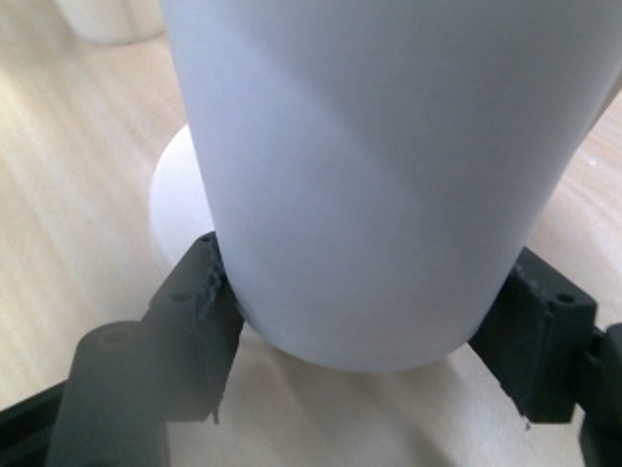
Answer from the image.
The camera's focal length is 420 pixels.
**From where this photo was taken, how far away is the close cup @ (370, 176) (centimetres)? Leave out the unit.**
4.6

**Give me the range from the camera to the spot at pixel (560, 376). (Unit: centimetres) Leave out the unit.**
6.9

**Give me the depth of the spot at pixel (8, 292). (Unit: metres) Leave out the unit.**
0.128

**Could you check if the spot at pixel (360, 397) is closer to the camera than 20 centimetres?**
Yes.

